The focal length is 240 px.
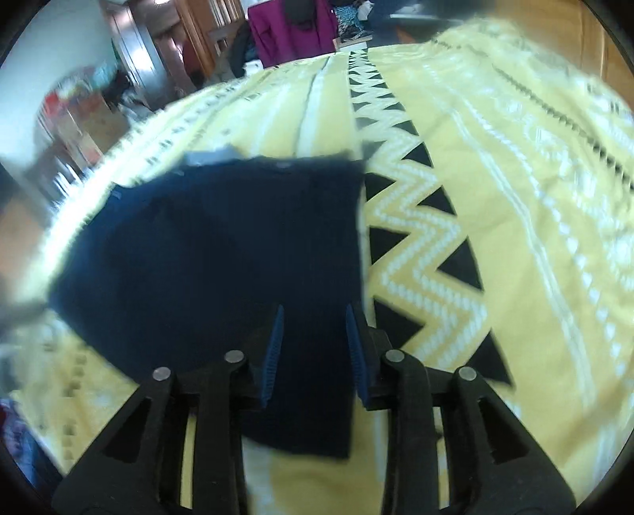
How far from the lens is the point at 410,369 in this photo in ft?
0.219

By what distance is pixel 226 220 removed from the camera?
219 millimetres

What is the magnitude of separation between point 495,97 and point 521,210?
0.303m

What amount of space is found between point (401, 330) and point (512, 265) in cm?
10.5

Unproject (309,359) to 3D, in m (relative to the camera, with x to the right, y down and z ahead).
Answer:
(-0.003, 0.064, 0.136)

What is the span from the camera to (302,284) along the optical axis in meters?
0.168

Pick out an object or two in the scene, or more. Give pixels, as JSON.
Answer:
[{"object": "black-and-white zigzag band", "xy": [412, 237]}]

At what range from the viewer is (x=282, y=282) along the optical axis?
0.563ft

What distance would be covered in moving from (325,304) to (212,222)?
13.9cm

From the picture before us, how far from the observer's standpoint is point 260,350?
0.083 metres

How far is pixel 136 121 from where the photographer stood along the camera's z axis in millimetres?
1440

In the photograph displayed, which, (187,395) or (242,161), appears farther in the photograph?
(242,161)

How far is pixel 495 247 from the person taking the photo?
0.153 m

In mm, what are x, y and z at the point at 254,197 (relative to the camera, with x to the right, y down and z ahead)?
(-58, -54, 232)

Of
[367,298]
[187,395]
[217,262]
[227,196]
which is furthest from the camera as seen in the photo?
[227,196]

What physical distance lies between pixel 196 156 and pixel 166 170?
8.1 centimetres

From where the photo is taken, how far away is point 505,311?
124 mm

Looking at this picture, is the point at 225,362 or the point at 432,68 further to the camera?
the point at 432,68
